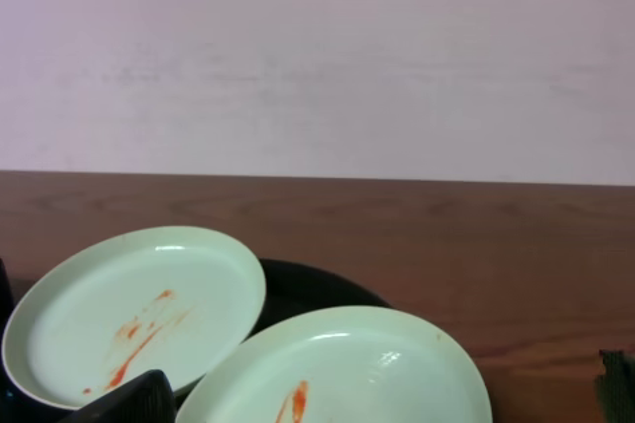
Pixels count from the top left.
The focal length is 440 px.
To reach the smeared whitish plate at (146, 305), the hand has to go left.
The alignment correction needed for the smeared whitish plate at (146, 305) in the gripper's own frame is 18.5 cm to the left and 12.3 cm down.
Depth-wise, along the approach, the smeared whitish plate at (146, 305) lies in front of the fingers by 22.2 cm.
